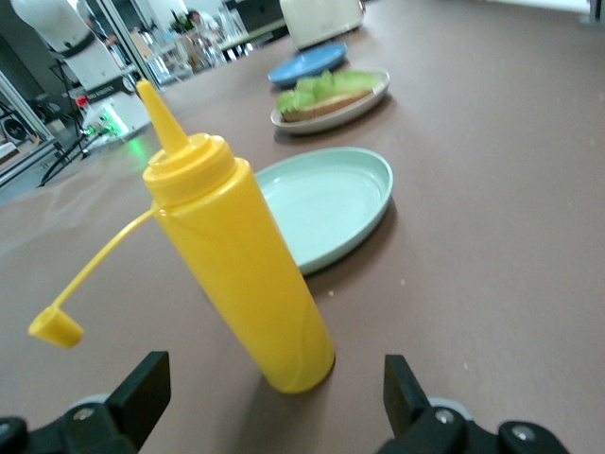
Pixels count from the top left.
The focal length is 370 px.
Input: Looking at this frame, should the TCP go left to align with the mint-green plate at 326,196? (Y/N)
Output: N.
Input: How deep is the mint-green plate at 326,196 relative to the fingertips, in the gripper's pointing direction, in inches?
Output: 8.7 inches.
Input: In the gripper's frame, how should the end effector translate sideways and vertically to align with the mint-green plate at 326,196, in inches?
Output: 1.4 inches to the right and 2.7 inches up.
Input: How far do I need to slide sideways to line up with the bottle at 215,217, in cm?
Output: 2.5 centimeters to the left.
